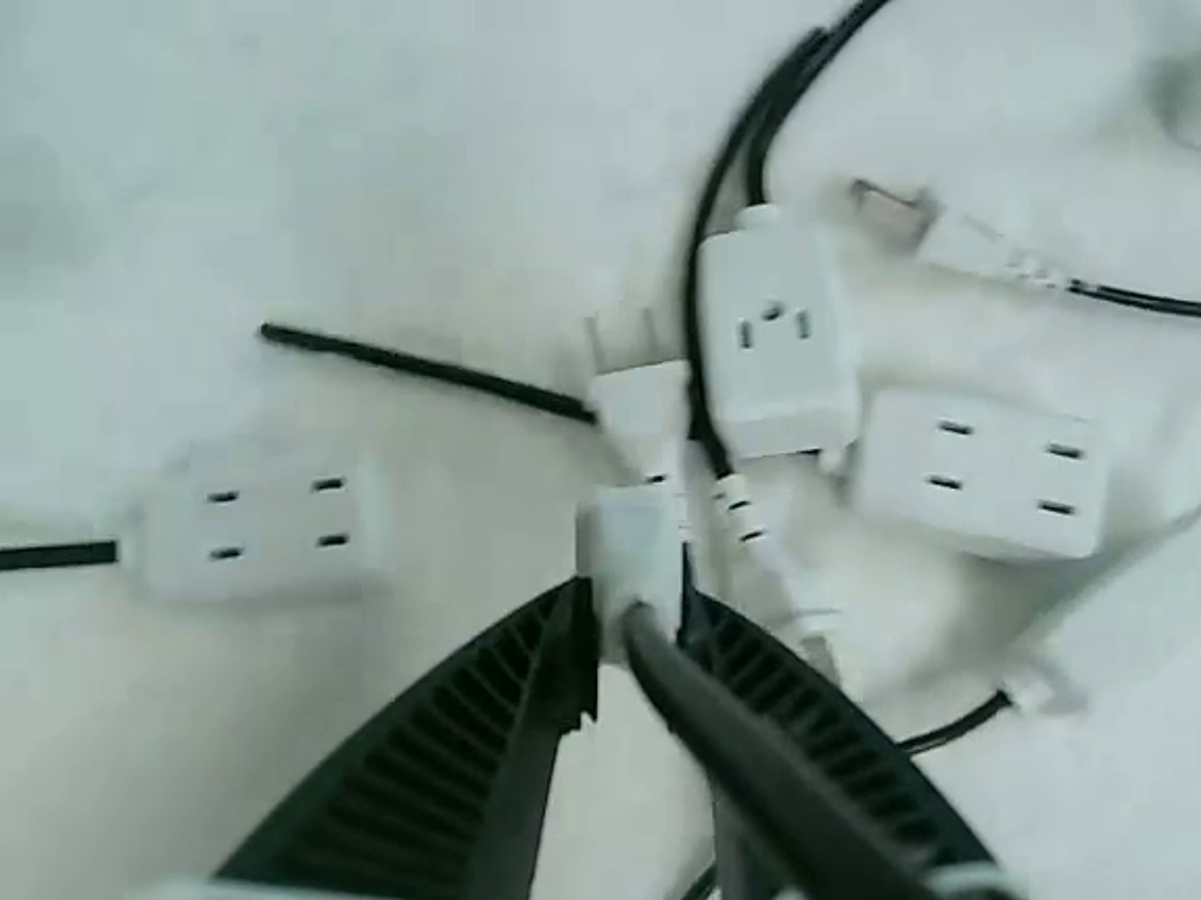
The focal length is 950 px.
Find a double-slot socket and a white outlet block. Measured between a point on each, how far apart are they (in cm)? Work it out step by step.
Double-slot socket: pixel (999, 472), depth ≈ 19.4 cm
White outlet block: pixel (778, 345), depth ≈ 19.7 cm
Difference in the image plane ≈ 5.2 cm
Depth difference = 19.7 − 19.4 = 0.3 cm
Total distance = √(difference in the image plane² + depth difference²) = √(5.2² + 0.3²) = 5.2 cm
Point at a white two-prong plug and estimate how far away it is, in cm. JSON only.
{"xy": [629, 548], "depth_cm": 13.3}
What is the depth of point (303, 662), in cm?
20.8
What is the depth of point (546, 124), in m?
0.244
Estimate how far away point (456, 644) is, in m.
0.208
